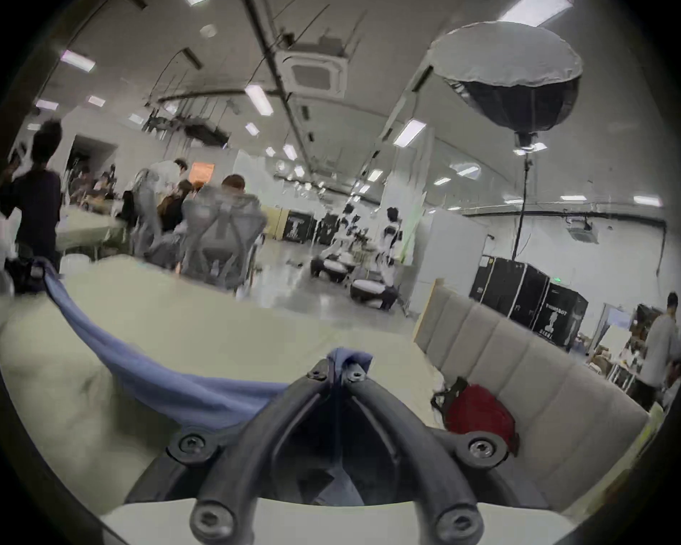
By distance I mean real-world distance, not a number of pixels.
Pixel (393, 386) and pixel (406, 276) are 296 cm apart.
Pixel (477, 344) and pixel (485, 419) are 29 cm apart.
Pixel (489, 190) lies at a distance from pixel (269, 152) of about 842 cm.
